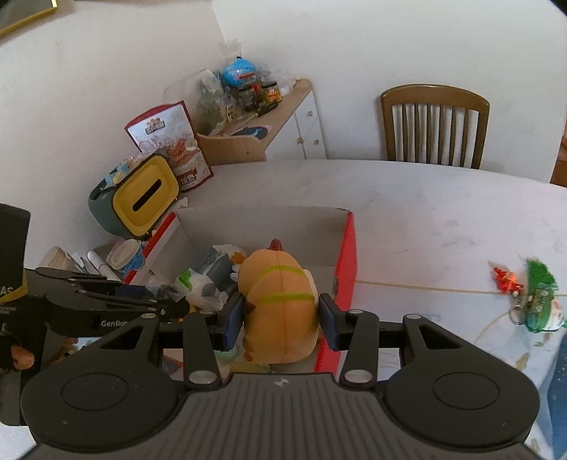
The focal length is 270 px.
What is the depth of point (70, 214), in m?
0.510
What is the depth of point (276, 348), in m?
0.118
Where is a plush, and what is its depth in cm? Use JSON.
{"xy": [280, 321], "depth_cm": 11.7}
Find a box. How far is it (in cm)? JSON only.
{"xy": [319, 237], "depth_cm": 34.1}
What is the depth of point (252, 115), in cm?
85.5
